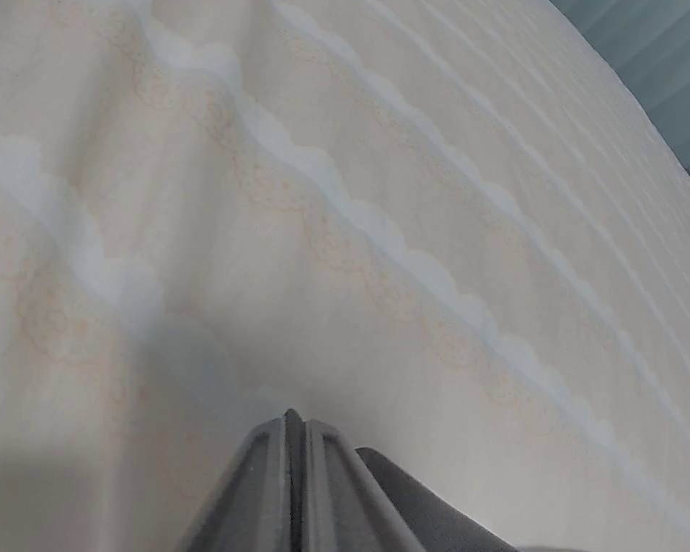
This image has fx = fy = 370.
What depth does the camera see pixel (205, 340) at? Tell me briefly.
The depth is 9.3 cm.
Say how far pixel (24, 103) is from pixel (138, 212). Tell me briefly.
That's roughly 5.4 cm.
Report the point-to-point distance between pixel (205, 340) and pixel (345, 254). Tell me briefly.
That's roughly 5.5 cm.
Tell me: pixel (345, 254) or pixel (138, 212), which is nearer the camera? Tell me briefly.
Pixel (138, 212) is closer to the camera.
